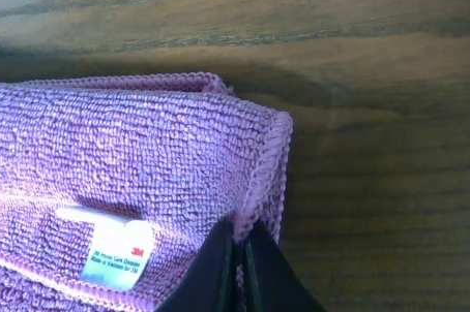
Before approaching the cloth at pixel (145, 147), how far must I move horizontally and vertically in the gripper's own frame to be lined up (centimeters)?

Move the gripper 2.6 centimeters left and 2.4 centimeters up.

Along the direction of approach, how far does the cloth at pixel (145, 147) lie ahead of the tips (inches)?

Approximately 0.6 inches.

